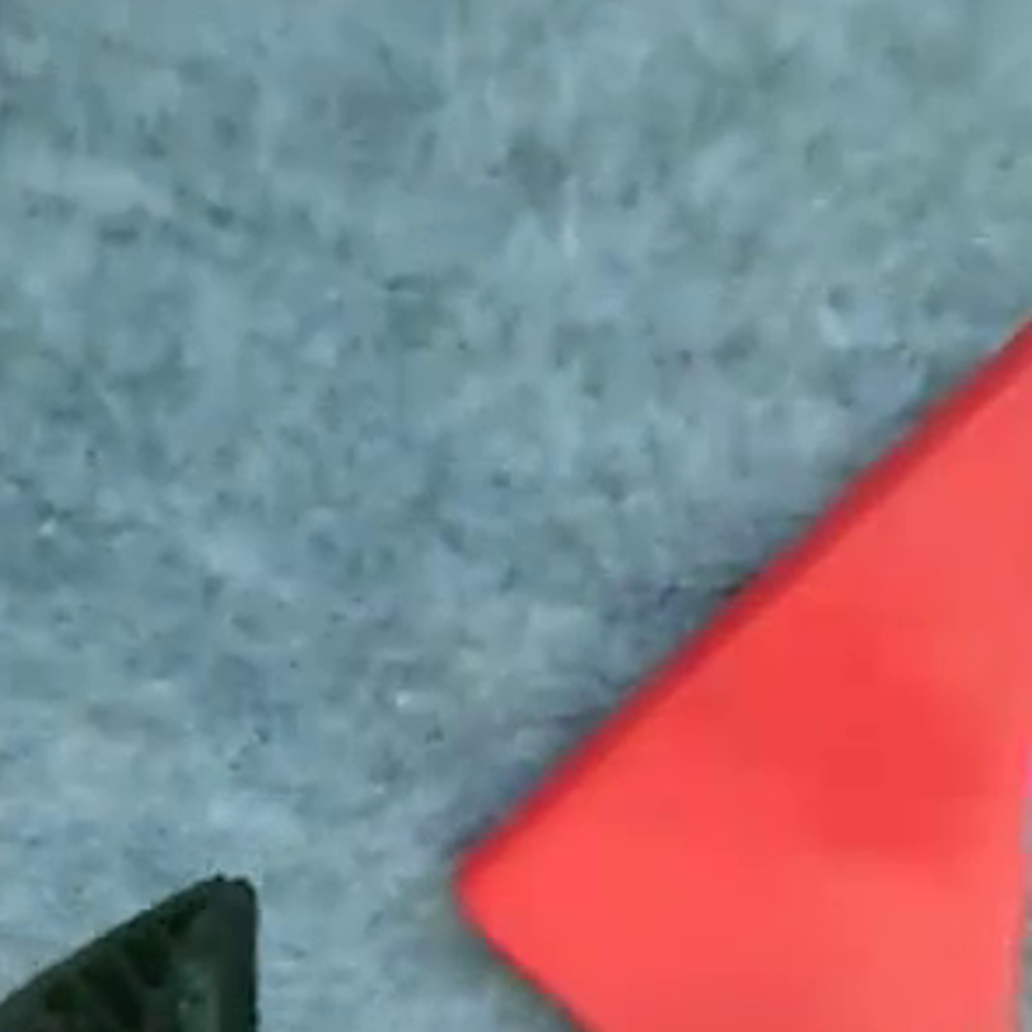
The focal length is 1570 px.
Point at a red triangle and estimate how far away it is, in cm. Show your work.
Position in the image: (774, 876)
Opposite edges: (538, 793), (1029, 844)
Span in pixels = √((1029 − 538)² + (844 − 793)²) = 494 px
Physical span ≈ 4.2 cm
Depth = focal length × physical span / span in pixels = 1570 × 4.2 / 494 = 13.3 cm
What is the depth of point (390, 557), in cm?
13.7
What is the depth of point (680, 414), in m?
0.133
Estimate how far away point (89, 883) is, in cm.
14.5
